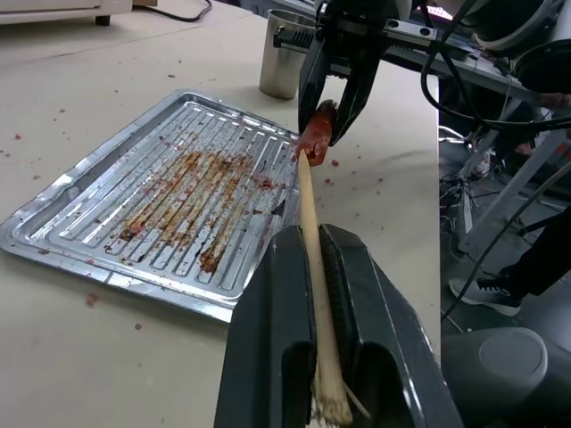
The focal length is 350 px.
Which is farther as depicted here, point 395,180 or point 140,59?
point 140,59

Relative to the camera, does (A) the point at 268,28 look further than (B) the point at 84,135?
Yes

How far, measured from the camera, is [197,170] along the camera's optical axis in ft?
0.87

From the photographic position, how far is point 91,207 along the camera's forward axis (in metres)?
0.21

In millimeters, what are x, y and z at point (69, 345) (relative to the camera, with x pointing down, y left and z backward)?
(55, 88, -147)

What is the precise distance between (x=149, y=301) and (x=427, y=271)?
0.18 meters

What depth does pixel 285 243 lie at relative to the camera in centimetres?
8.1

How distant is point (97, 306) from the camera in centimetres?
16.3

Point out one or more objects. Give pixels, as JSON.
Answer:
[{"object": "wooden skewer", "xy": [312, 259]}]

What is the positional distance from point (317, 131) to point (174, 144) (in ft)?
0.41

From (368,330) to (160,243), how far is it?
16.2 centimetres

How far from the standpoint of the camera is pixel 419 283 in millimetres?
232

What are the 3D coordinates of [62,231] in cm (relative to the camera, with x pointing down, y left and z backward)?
(0.9, 11.7, -18.9)

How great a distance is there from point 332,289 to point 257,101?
37.3 centimetres

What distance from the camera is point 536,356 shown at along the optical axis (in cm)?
32.8

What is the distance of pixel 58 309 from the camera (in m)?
0.16

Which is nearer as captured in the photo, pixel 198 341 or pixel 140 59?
pixel 198 341

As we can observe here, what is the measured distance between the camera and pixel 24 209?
0.611 ft
